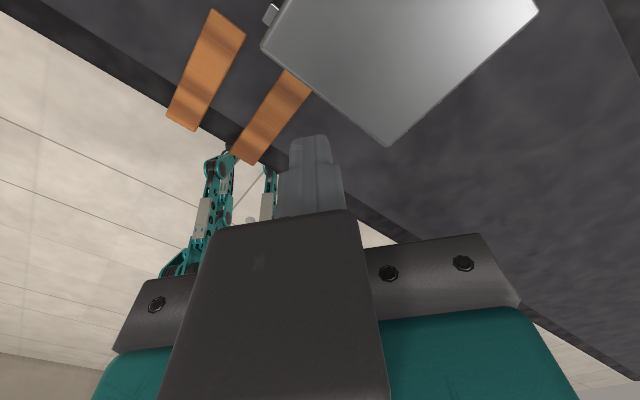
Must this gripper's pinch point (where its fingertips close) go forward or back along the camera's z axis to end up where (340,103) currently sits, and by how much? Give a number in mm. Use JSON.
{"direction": "forward", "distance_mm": 24}

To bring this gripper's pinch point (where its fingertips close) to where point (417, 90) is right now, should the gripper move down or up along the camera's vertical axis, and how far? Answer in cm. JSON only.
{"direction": "up", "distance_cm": 4.4}

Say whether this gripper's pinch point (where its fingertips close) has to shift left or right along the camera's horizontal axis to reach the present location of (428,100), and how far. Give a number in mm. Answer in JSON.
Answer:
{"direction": "right", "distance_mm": 73}

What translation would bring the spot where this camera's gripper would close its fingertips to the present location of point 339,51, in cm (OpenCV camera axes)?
(1.5, -6.1, 0.2)

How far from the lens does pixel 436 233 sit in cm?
51.9

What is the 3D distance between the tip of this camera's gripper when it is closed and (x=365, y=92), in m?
0.057

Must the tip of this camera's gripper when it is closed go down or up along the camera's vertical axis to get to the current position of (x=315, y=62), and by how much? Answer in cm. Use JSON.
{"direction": "up", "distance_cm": 5.7}

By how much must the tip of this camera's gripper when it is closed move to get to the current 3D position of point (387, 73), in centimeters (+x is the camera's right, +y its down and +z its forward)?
(4.4, -5.2, 1.0)

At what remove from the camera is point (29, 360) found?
12.560 feet

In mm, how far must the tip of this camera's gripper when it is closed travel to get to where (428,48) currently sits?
90

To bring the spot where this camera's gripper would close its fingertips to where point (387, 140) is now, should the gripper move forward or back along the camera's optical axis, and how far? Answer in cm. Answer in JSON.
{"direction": "forward", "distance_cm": 4.2}

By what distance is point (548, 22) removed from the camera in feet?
0.936

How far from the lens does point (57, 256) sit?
214.7 cm

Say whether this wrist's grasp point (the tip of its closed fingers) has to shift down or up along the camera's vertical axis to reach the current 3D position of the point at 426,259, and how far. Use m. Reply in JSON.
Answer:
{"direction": "down", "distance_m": 0.039}

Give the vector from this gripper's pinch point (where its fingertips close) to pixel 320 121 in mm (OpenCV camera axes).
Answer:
(4, -79, 209)

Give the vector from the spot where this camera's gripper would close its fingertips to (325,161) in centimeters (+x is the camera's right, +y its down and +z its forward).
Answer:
(0.6, 0.6, -3.0)

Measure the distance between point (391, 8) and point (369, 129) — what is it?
7.0 centimetres

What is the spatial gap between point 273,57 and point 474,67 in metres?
0.118

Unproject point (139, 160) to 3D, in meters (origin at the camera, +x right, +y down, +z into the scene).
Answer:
(-0.977, -0.214, 1.506)

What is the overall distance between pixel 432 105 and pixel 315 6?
0.092 metres
